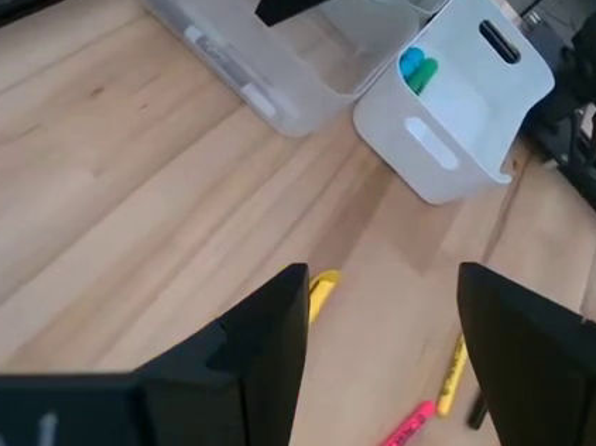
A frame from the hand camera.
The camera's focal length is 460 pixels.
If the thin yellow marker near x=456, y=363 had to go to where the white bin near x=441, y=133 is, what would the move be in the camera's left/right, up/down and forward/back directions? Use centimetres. 1.7 cm to the left; 18.7 cm up; 2.0 cm back.
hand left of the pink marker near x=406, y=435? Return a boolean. True
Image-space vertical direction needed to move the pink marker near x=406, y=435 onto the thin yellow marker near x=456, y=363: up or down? Up.
